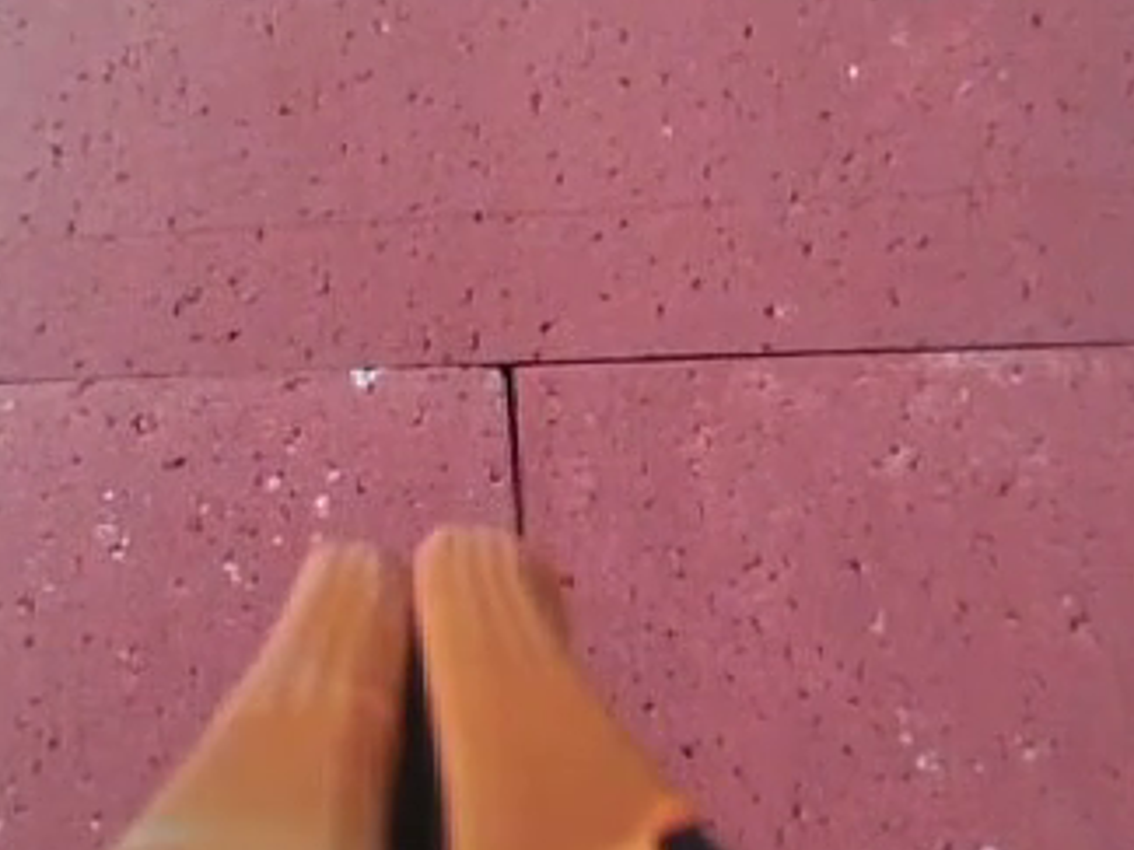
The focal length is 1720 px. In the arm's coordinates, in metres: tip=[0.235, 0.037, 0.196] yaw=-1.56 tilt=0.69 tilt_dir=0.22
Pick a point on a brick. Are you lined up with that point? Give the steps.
Brick: pixel (820, 57)
Where the gripper would land if it went straight down: (573, 726)
Offset right in the picture ≈ 0.045 m
Offset up in the picture ≈ 0.116 m
Picture right, in the arm's axes = (cos(yaw), sin(yaw)) = (cos(-1.56), sin(-1.56)) = (0.011, -1.000)
Picture up, in the arm's axes = (-sin(yaw), cos(yaw)) = (1.000, 0.011)
Move = offset right * picture right + offset up * picture up = 0.045 * (0.011, -1.000) + 0.116 * (1.000, 0.011) = (0.116, -0.044) m
Goal = tip + move = (0.235, 0.037) + (0.116, -0.044) = (0.351, -0.007) m
Distance to move = sqrt(0.116^2 + (-0.044)^2) = 0.124 m
Lined up (within 0.02 m)? 0.124 >= 0.02, so no
